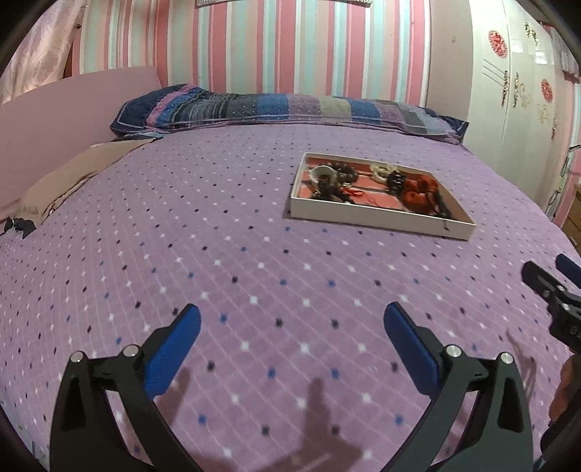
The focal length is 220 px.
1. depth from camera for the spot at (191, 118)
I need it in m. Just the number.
1.008
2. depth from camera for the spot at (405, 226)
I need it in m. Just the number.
0.320
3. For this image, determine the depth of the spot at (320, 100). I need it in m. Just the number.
1.028
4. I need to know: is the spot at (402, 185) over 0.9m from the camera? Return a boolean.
false
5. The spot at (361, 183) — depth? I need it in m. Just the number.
0.459
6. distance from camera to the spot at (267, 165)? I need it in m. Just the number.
0.530
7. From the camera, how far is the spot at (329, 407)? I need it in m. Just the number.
0.138
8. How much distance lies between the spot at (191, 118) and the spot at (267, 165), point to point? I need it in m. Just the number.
0.831
